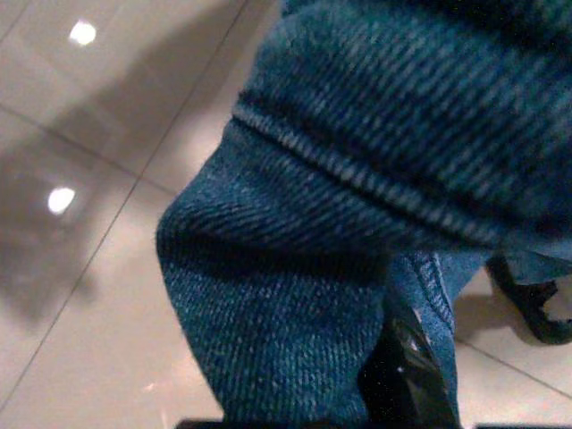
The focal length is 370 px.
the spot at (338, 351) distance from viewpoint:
5.8 centimeters.
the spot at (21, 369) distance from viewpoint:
75.5 centimeters.
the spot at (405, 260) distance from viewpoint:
10.2 centimeters.
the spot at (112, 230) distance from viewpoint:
78.8 centimeters.
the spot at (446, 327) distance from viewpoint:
11.0 centimeters.
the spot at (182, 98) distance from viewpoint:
82.8 centimeters.
